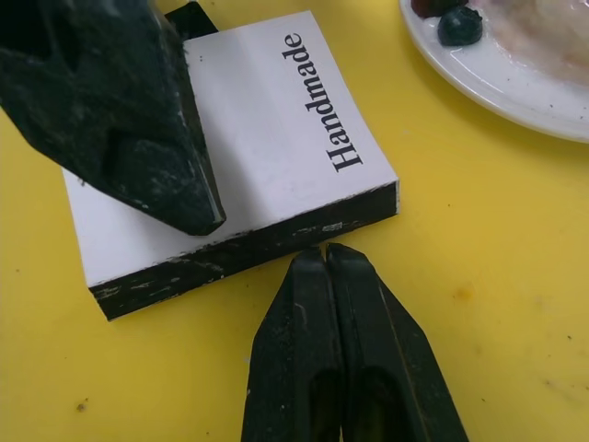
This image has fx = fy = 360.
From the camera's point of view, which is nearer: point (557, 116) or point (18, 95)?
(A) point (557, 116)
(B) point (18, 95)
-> (B)
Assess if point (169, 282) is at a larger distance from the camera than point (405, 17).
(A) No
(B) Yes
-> (A)
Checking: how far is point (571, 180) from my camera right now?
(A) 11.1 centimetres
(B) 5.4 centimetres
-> (A)
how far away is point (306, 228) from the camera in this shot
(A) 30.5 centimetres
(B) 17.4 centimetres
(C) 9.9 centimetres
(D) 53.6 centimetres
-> (C)
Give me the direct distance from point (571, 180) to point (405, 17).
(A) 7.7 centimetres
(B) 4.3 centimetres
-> (A)
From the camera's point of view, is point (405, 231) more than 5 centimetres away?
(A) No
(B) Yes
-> (B)
